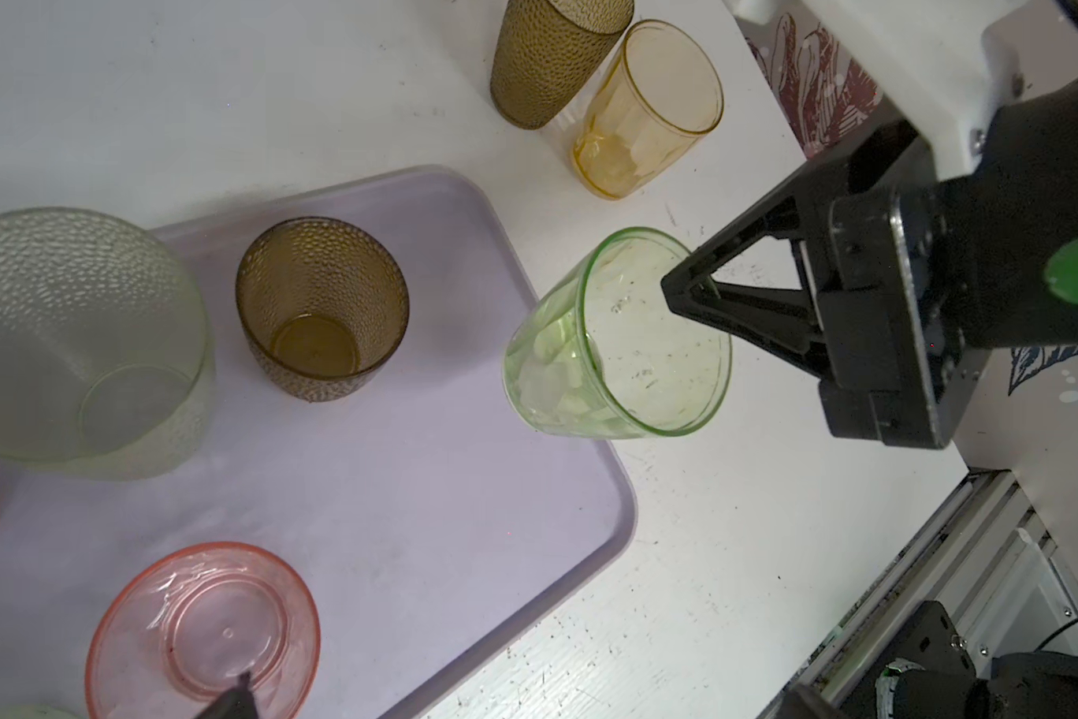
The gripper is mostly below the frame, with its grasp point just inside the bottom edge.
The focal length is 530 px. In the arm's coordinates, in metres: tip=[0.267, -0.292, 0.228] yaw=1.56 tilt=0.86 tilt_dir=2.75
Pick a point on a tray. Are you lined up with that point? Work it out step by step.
Tray: at (441, 519)
Spot straight below the gripper: (347, 635)
Offset right in the image ~ 0.048 m
Offset up in the image ~ 0.058 m
Image right, in the arm's axes = (cos(yaw), sin(yaw)) = (cos(1.56), sin(1.56)) = (0.011, 1.000)
Image up, in the arm's axes = (-sin(yaw), cos(yaw)) = (-1.000, 0.011)
Move = offset right * image right + offset up * image up = 0.048 * (0.011, 1.000) + 0.058 * (-1.000, 0.011) = (-0.057, 0.049) m
Target = tip + move = (0.267, -0.292) + (-0.057, 0.049) = (0.210, -0.243) m
Length of the move = sqrt((-0.057)**2 + 0.049**2) = 0.075 m
Lined up (within 0.02 m)? 0.075 >= 0.02, so no
